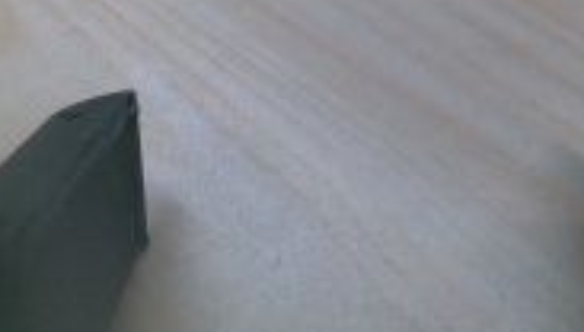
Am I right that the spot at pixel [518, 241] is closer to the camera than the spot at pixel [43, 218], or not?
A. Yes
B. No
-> B
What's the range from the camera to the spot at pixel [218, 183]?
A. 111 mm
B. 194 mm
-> A
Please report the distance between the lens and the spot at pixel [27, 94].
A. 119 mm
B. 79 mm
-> A
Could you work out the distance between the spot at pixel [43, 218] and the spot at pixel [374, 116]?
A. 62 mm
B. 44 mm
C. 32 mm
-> A
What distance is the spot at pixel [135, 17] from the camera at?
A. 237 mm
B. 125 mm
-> B
